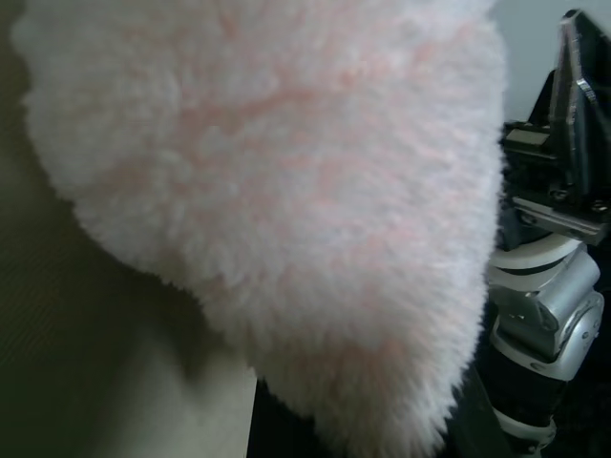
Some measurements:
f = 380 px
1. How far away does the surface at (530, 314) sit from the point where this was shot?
Estimated at 236 millimeters.
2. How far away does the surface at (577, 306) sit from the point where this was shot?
Estimated at 232 millimeters.
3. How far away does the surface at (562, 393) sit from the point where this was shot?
Estimated at 256 millimeters.
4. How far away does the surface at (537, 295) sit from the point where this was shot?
Estimated at 215 millimeters.
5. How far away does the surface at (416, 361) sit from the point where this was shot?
Estimated at 56 millimeters.
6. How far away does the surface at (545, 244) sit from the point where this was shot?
Estimated at 179 millimeters.
